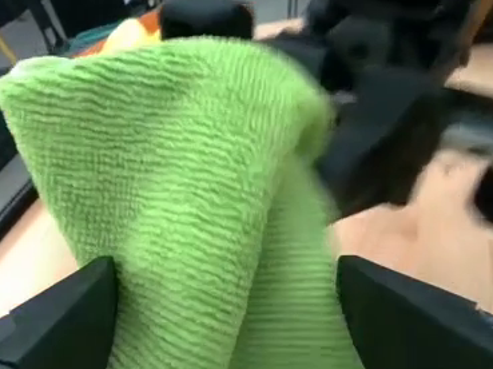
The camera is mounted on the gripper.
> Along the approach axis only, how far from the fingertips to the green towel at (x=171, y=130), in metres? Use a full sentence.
In the pointing direction, the distance still to close between the jaws and the green towel at (x=171, y=130) is 0.011 m.
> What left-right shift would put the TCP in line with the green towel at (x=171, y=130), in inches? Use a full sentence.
Lining my fingers up with the green towel at (x=171, y=130) takes a sideways move of 0.5 in to the left.
